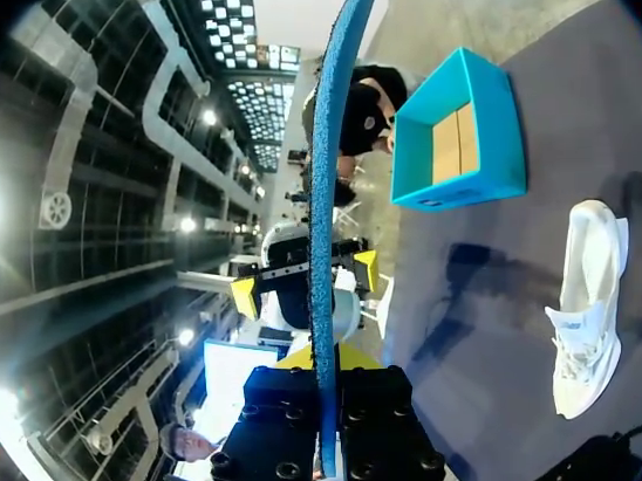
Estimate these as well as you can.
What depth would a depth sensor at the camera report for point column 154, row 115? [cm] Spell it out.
Four hundred eleven centimetres.

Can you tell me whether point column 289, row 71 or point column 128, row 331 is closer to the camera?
Point column 128, row 331.

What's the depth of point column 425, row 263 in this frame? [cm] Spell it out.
Seventy centimetres.

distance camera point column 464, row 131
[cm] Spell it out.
Fifty-two centimetres.

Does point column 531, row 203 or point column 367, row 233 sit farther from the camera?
Point column 367, row 233.

